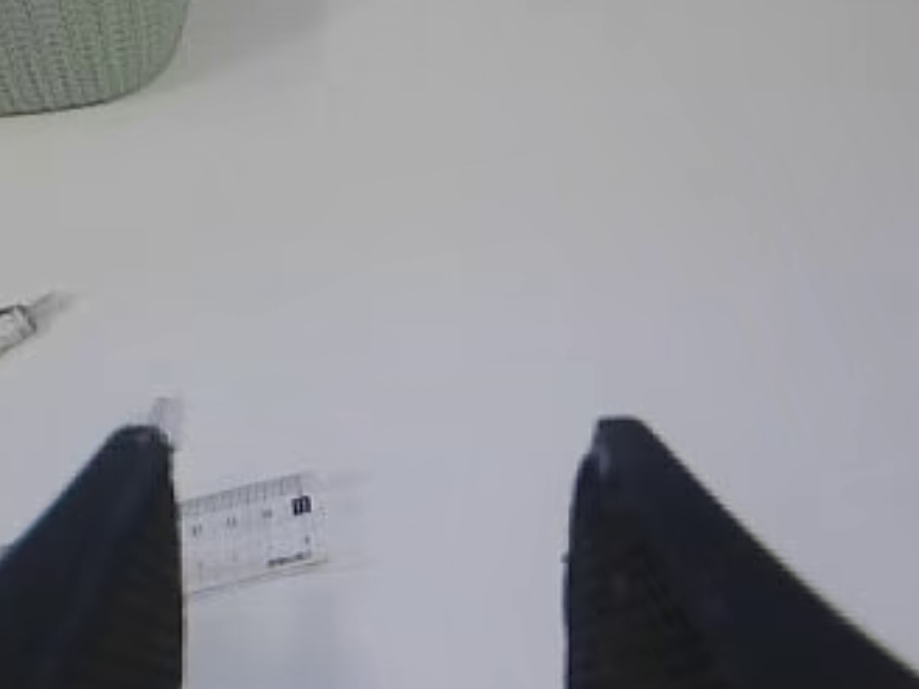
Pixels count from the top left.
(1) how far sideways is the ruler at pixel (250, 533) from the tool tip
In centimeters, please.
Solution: left 2.9 centimeters
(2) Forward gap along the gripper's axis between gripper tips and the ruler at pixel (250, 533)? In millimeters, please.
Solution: 215 millimeters
